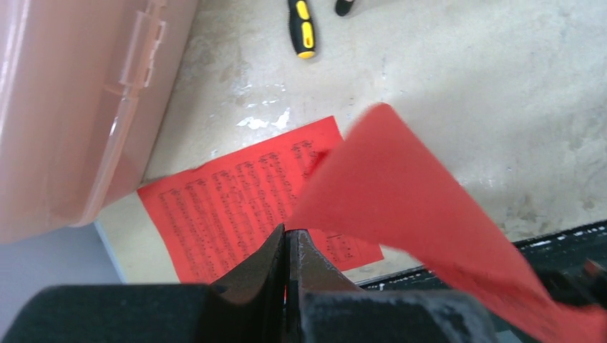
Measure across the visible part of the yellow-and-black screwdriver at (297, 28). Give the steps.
Physical size ≈ 2.7 cm
Edges: (290, 30), (312, 26)
Size in the image = √((312 - 290)² + (30 - 26)²) = 22 px
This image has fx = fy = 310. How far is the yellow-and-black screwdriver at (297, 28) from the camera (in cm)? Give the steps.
Distance from the camera = focal length × physical size / size in the image = 310 × 2.7 / 22 = 38.0 cm
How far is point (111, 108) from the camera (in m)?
0.31
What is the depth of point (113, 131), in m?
0.31
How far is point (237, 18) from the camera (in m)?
0.39
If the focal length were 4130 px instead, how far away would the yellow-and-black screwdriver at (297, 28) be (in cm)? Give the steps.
Distance from the camera = focal length × physical size / size in the image = 4130 × 2.7 / 22 = 506.9 cm
